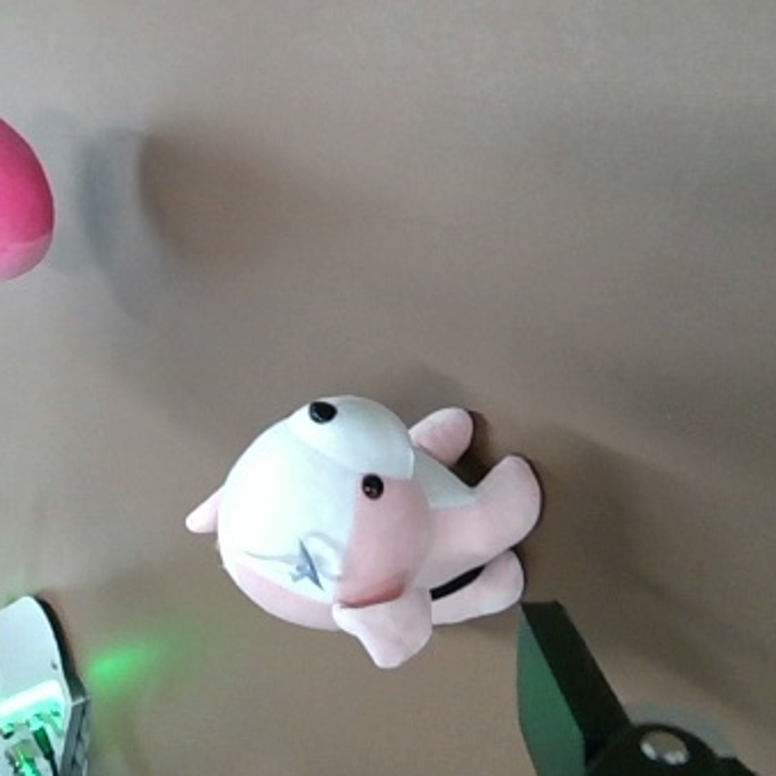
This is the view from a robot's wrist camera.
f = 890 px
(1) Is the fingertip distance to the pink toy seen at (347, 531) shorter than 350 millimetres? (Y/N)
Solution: Y.
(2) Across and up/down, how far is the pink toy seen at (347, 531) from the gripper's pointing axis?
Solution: 27 millimetres to the right; 73 millimetres down.
